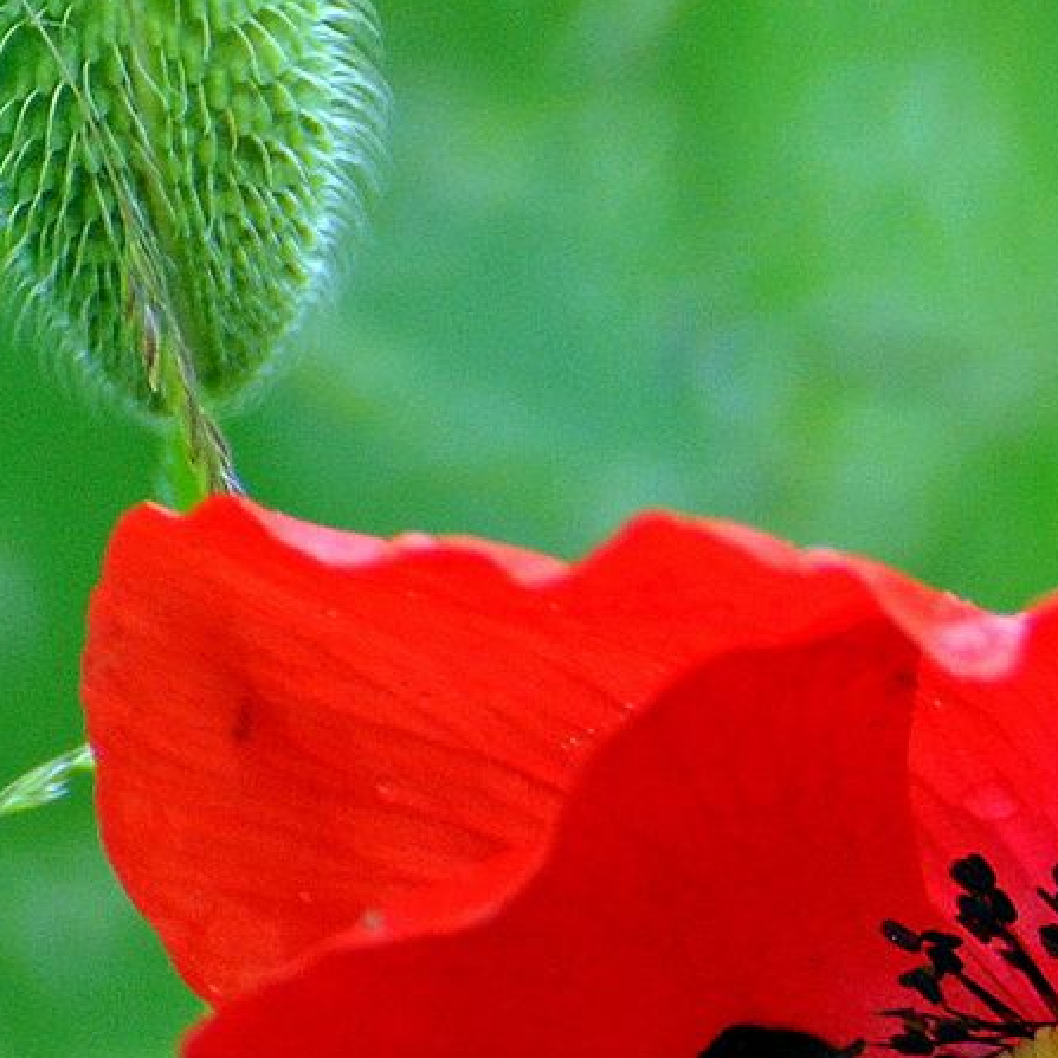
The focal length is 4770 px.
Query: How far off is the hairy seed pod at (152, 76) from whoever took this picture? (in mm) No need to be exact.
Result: About 172 millimeters.
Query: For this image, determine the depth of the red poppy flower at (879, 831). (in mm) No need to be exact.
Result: Looks like 160 millimeters.
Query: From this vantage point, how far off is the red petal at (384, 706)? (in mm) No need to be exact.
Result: Roughly 157 millimeters from the viewpoint.
